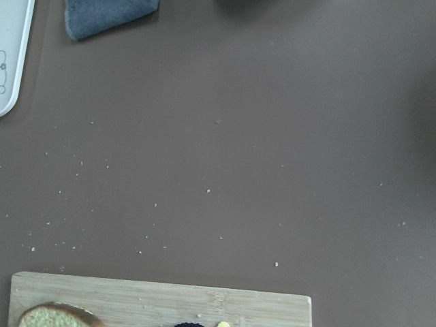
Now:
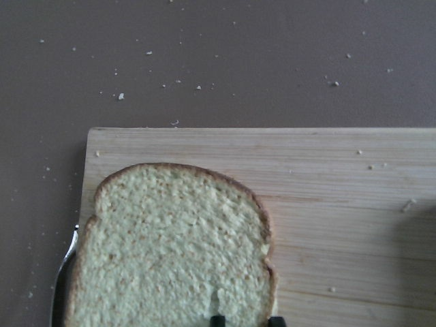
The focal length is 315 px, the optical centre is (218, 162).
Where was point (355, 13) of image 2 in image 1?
[151, 212]
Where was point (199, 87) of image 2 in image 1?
[74, 247]
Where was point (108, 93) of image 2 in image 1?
[26, 246]
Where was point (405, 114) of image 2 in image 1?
[170, 272]
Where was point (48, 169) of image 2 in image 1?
out of view
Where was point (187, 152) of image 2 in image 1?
[61, 292]
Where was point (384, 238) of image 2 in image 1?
out of view
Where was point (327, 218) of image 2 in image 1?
out of view
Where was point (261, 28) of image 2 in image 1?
[106, 215]
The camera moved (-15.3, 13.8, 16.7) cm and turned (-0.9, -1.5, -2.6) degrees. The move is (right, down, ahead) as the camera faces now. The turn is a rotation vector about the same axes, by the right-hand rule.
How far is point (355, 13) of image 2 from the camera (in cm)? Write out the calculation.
Match in image 1: (151, 212)
Lens distortion: small
With the camera's turn undone = (151, 212) rotated by (0.9, 1.5, 2.6) degrees = (158, 204)
Shift in x = 158 - 355 = -197 px
Pixels from centre = 158 - 218 = -60 px
Depth = (focal length * move right - pixels from centre * move ahead) / shift = (315 * (-15.3) - (-60) * 16.7) / (-197) = (-4819.5 - (-1002)) / (-197) = -3817.5 / (-197) = 19.4 cm
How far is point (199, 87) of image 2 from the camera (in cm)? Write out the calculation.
Match in image 1: (74, 247)
Lens distortion: small
With the camera's turn undone = (74, 247) rotated by (0.9, 1.5, 2.6) degrees = (81, 234)
Shift in y = 234 - 87 = 147 px
Pixels from centre = 234 - 162 = 72 px
Depth = (focal length * move down - pixels from centre * move ahead) / shift = (315 * 13.8 - 72 * 16.7) / 147 = (4347 - 1202.4) / 147 = 3144.6 / 147 = 21.4 cm
